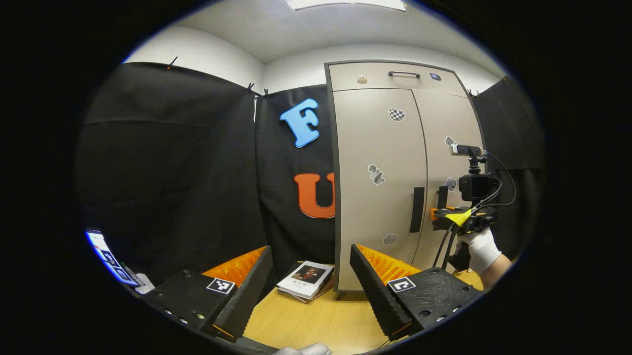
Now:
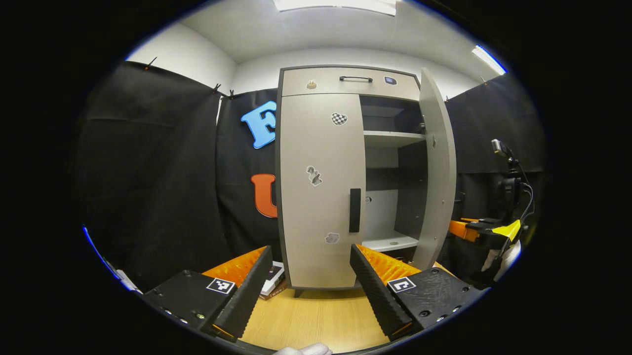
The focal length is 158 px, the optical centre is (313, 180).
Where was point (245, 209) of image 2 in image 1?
[288, 210]
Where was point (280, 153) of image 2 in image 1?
[338, 151]
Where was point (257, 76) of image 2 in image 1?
[290, 75]
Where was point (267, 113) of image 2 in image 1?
[307, 111]
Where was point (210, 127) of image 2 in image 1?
[248, 127]
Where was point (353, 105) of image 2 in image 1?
[408, 101]
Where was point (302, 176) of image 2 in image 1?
[363, 175]
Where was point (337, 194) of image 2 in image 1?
[400, 193]
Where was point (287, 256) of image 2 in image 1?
[340, 258]
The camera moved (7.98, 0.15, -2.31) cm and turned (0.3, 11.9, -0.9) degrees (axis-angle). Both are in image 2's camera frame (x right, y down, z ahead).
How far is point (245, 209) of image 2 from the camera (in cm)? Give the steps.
Match in image 1: (288, 210)
Lens distortion: too large to triangulate
Depth: about 89.2 cm
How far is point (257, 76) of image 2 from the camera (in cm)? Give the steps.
Match in image 1: (290, 75)
Lens distortion: too large to triangulate
Depth: about 118.9 cm
